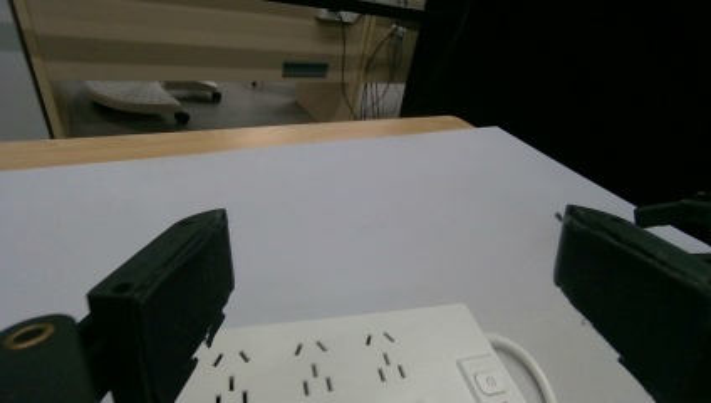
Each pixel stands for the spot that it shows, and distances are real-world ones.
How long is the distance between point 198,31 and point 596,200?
134.4 cm

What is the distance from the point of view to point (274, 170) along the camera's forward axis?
41.5 centimetres

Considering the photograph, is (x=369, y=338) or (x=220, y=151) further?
(x=220, y=151)

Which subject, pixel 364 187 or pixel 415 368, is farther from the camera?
pixel 364 187

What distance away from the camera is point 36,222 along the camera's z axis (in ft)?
0.932

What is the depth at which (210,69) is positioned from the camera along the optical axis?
1392mm

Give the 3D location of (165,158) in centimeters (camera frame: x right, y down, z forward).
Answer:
(-20.5, -4.6, 39.0)

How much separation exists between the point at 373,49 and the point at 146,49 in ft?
2.971

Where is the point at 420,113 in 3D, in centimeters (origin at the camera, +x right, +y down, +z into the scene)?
(27.9, -38.4, 158.1)

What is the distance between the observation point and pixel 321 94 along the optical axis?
1.901 meters

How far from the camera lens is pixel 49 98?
114.8 centimetres

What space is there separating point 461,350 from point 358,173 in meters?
0.256

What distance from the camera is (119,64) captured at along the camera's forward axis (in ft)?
4.057

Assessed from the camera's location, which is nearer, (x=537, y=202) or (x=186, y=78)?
(x=537, y=202)

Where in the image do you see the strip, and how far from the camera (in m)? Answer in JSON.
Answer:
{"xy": [369, 356], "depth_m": 0.217}

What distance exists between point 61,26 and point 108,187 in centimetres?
114.3

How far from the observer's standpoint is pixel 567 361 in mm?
273

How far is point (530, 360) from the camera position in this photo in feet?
0.843
